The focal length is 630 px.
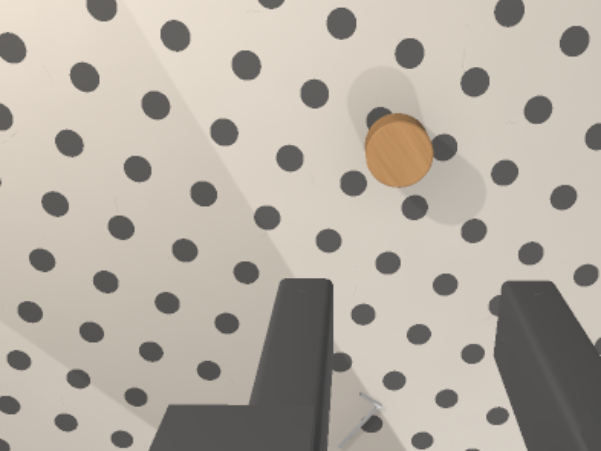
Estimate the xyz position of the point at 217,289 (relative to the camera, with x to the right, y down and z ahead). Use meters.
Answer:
(-0.059, 0.047, 0.461)

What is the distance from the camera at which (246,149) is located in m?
0.421

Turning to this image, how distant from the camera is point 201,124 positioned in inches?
16.42

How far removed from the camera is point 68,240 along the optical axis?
1.493ft

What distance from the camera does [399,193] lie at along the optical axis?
1.390 ft

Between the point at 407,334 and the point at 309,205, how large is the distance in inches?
4.92

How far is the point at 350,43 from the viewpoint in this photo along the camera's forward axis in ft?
1.282

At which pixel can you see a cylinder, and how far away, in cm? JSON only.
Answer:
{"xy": [398, 150], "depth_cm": 38.6}

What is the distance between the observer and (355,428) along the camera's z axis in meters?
0.497

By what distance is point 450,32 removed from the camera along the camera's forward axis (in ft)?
1.258

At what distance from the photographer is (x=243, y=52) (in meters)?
0.398

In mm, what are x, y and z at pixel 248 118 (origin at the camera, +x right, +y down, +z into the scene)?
(-33, -69, 413)

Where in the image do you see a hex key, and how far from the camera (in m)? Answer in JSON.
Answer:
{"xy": [363, 421], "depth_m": 0.493}
